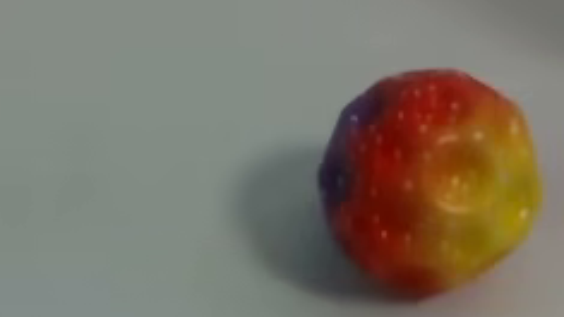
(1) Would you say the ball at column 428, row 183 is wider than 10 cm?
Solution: nope
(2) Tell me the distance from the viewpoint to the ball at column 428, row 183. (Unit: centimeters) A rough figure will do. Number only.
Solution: 43
